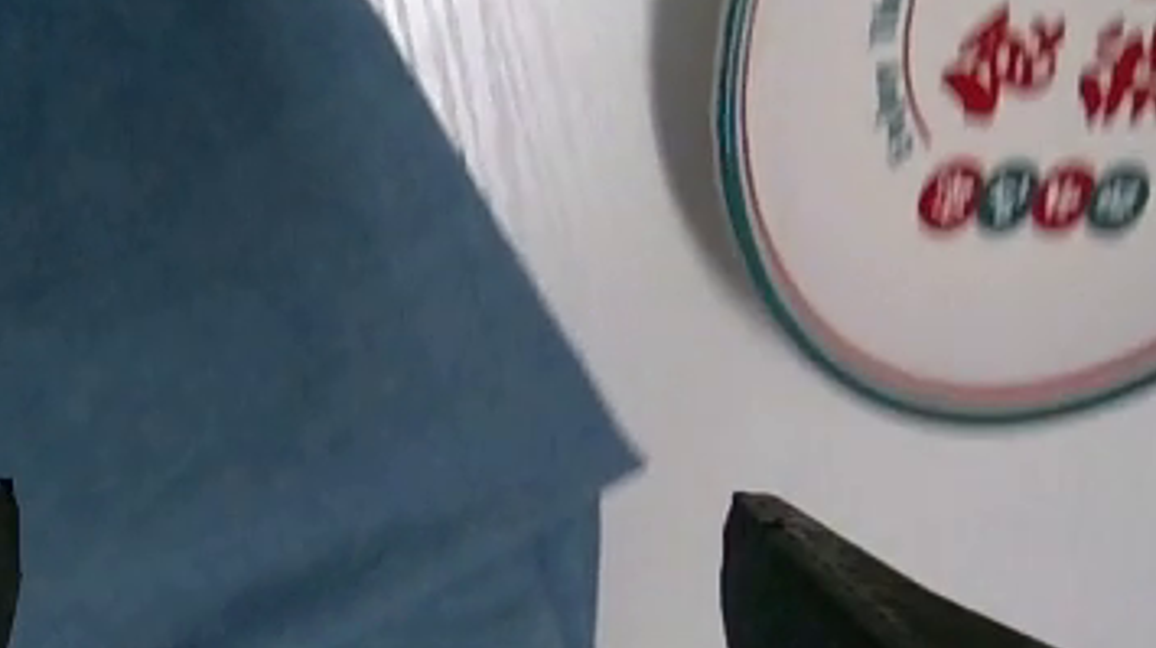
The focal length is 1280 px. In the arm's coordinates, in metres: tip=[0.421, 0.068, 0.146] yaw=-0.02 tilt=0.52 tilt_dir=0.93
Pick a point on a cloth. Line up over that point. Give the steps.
Cloth: at (66, 190)
Going straight down, the gripper lands at: (208, 227)
Error right in the picture ≈ -0.024 m
Error up in the picture ≈ 0.009 m
Picture right, in the arm's axes = (cos(yaw), sin(yaw)) = (cos(-0.02), sin(-0.02)) = (1.000, -0.020)
Picture up, in the arm's axes = (-sin(yaw), cos(yaw)) = (0.020, 1.000)
Move = error right × picture right + error up × picture up = -0.024 × (1.000, -0.020) + 0.009 × (0.020, 1.000) = (-0.024, 0.009) m
Goal = tip + move = (0.421, 0.068) + (-0.024, 0.009) = (0.397, 0.077) m
Distance to move = √((-0.024)² + 0.009²) = 0.026 m
Lined up already (within 0.02 m)? 0.026 ≥ 0.02, so no
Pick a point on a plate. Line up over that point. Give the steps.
Plate: at (1102, 17)
Going straight down, the gripper lands at: (208, 227)
Error right in the picture ≈ 0.210 m
Error up in the picture ≈ 0.024 m
Picture right, in the arm's axes = (cos(yaw), sin(yaw)) = (cos(-0.02), sin(-0.02)) = (1.000, -0.020)
Picture up, in the arm's axes = (-sin(yaw), cos(yaw)) = (0.020, 1.000)
Move = error right × picture right + error up × picture up = 0.210 × (1.000, -0.020) + 0.024 × (0.020, 1.000) = (0.210, 0.020) m
Goal = tip + move = (0.421, 0.068) + (0.210, 0.020) = (0.631, 0.088) m
Distance to move = √(0.210² + 0.020²) = 0.211 m
Lined up already (within 0.02 m)? 0.211 ≥ 0.02, so no
